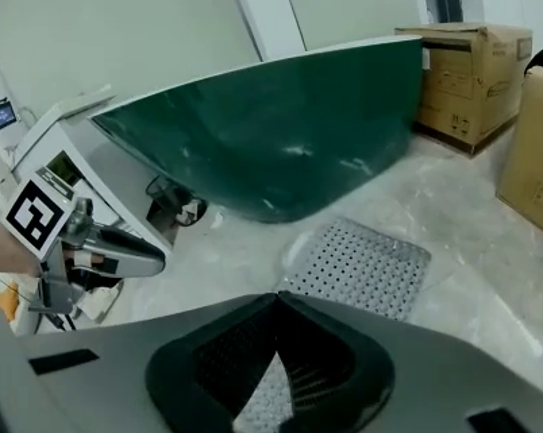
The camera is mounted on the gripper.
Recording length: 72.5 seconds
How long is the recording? 72.5 seconds
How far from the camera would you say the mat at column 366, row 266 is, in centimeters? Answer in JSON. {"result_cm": 57.6}
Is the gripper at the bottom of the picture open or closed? It looks open
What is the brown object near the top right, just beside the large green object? It is a cardboard box.
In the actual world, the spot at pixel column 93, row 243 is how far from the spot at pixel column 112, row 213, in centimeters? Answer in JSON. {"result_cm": 71.9}
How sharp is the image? The image is somewhat soft and lacks fine detail.
